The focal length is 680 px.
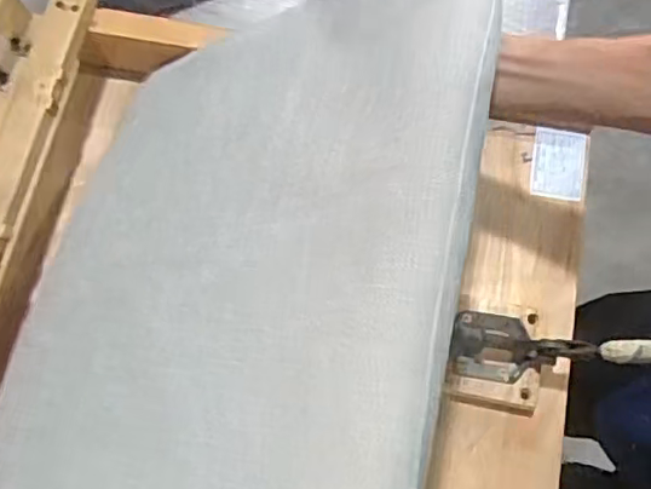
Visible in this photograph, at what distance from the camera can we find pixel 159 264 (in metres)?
0.44

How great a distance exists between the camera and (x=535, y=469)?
1.867 ft

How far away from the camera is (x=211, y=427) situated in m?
0.35

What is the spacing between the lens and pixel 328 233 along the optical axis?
34.4 cm

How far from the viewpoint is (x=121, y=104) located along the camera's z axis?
65.3 centimetres

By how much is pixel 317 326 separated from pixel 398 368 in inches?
1.78

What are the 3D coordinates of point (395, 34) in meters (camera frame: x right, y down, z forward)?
(0.043, -0.128, 0.420)

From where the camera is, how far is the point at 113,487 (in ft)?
1.26

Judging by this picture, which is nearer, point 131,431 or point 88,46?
point 131,431

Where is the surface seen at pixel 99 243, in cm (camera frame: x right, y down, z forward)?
(-17.1, 0.0, 52.1)

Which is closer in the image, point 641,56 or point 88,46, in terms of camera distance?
point 641,56

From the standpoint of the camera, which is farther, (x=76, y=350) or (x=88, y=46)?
(x=88, y=46)

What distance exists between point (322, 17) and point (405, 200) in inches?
8.30

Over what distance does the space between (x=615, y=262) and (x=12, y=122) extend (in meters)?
1.20

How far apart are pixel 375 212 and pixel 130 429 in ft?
0.63

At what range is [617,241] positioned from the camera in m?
1.40

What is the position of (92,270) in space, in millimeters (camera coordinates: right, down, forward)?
(-173, 20, 511)

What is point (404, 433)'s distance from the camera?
1.030 ft

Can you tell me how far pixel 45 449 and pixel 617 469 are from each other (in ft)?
1.35

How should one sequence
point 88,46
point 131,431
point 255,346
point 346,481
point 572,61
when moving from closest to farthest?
point 346,481 → point 255,346 → point 131,431 → point 572,61 → point 88,46

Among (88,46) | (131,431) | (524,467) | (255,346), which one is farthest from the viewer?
(88,46)

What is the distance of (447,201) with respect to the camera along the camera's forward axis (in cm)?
34.4

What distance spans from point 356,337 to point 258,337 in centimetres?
5.4
